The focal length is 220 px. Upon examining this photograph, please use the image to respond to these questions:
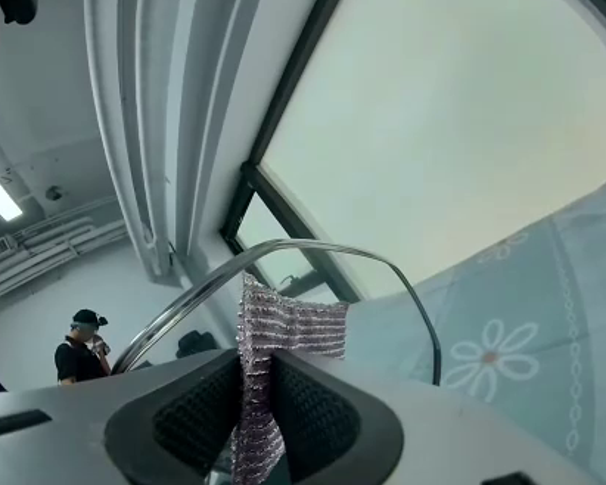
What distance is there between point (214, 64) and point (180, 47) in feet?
0.631

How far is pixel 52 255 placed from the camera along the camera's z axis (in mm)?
1725

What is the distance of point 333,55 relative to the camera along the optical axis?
2.792ft

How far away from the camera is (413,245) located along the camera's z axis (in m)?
1.061

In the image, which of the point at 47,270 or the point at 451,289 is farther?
the point at 47,270

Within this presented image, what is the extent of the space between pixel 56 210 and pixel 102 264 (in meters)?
0.993

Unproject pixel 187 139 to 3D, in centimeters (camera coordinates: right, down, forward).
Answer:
(-72.2, -68.1, 122.8)

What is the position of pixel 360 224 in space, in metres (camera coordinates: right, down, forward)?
(0.314, -0.095, 1.222)

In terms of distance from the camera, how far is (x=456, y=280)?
1.784 ft

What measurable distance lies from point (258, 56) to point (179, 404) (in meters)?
1.150

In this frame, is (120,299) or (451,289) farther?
(120,299)

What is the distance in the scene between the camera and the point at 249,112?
3.566ft

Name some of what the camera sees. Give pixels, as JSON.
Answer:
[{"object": "silvery mesh scrubbing cloth", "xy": [291, 326]}]

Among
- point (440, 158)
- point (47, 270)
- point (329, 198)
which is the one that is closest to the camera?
point (440, 158)

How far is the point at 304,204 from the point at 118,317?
2.754 meters

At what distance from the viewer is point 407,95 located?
77.2 centimetres

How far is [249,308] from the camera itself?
100 mm

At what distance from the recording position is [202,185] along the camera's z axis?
4.830 ft
